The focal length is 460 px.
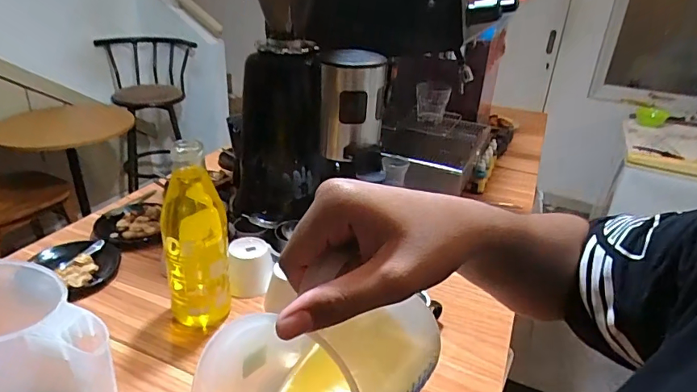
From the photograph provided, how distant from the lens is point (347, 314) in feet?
0.791

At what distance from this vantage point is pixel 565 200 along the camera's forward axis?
2.701 metres

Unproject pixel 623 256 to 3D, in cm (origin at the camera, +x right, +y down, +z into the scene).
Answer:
(21.0, 4.6, 35.3)

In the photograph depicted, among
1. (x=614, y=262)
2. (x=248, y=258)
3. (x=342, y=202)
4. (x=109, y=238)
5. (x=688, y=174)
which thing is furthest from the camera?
(x=688, y=174)

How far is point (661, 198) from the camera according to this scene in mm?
1646

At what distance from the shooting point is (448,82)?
3.523 ft

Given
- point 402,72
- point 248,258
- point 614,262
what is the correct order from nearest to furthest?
point 614,262 → point 248,258 → point 402,72

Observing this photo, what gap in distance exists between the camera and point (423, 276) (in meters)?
0.252

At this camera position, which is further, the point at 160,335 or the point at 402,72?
the point at 402,72

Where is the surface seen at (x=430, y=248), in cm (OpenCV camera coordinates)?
(4.5, 2.9, 25.4)

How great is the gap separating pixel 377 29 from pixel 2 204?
194.1 centimetres

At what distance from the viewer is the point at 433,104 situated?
101.2 cm

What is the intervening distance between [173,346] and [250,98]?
464mm

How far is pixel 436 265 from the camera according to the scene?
10.16 inches

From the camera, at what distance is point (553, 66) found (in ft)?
8.183

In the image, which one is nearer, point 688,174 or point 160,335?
point 160,335

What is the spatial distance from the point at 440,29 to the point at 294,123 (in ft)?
1.137

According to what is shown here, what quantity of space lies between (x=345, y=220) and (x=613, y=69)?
271.8 cm

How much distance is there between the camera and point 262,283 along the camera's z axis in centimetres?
72.2

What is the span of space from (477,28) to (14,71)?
7.689 feet

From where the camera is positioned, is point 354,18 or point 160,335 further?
point 354,18

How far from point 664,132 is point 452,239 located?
2.148m

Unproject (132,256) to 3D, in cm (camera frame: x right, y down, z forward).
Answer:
(-37.1, 10.5, 79.5)
